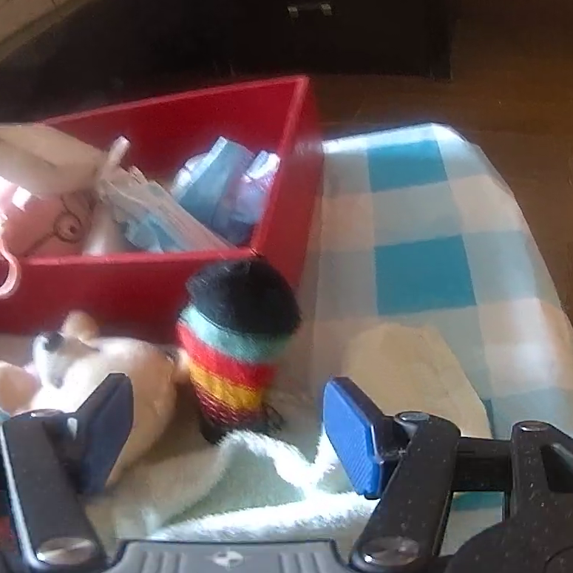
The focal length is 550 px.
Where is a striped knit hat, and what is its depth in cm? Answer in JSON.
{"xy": [241, 319], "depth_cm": 21.0}
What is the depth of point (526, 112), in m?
0.805
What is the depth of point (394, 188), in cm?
34.8
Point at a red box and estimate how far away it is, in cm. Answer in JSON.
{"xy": [134, 295], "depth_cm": 27.9}
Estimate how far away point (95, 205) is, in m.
0.326
